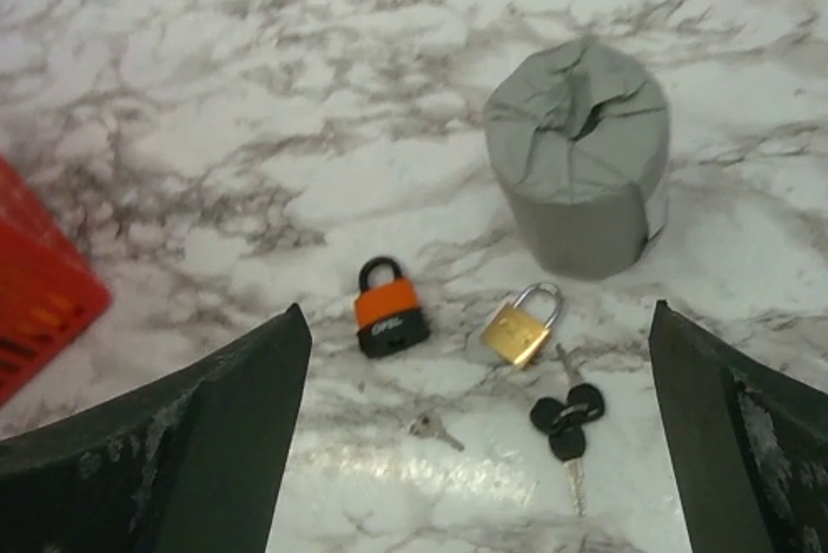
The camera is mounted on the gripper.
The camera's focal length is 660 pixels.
(1) Compared to the red basket located at [34, 294], does the orange padlock located at [393, 326] lie to the left or the right in this wrist-camera image?
Solution: right
(2) Toward which side of the frame must the key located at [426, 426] be moved to get to the grey roll? Say left or right.
Solution: right
(3) The brass padlock located at [516, 334] left or right of gripper?
Solution: right
(4) Tell me whether the grey roll needs to go down or up in the image to reach the brass padlock located at [516, 334].
Solution: down
(5) On screen, must the red basket located at [34, 294] move down or up to reach the key?
Solution: down
(6) For the orange padlock located at [393, 326] to reach the grey roll, which vertical direction in the image does it need to move?
Solution: up
